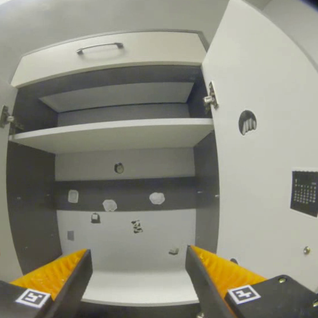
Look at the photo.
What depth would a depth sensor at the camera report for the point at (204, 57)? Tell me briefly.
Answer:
38.4 cm or so.
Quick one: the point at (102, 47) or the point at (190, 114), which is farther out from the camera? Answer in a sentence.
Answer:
The farther one is the point at (190, 114).
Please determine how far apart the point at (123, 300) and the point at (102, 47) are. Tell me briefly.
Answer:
Roughly 72.0 cm in a straight line.
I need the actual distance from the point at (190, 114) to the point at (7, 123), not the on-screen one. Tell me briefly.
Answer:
Roughly 57.4 cm in a straight line.
